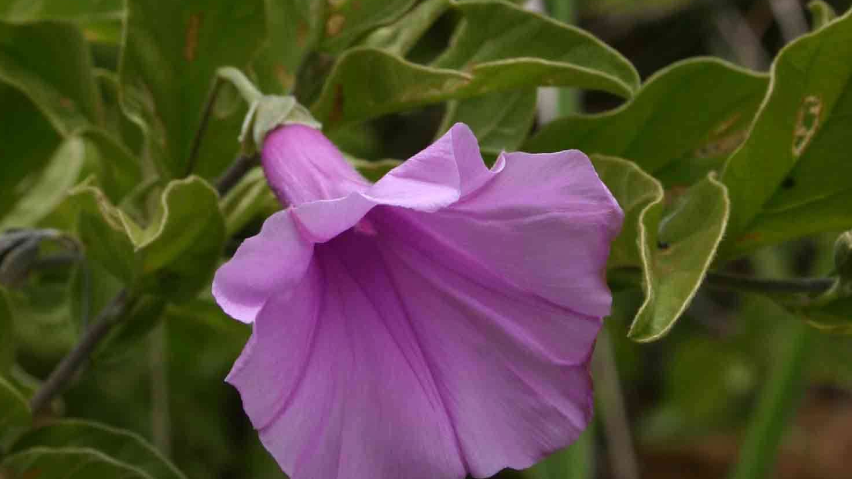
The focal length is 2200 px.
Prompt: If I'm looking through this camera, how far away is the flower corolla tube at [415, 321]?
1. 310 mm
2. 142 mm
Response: 1.

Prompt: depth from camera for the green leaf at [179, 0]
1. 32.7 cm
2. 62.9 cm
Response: 1.

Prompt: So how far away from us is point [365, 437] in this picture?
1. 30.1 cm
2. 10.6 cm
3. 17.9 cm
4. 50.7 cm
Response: 1.

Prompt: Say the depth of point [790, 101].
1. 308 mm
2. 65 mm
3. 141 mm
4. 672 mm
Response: 1.

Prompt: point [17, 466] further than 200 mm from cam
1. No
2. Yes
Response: 2.

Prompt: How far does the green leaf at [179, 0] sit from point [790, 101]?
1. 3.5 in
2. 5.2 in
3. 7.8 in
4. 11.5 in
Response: 1.

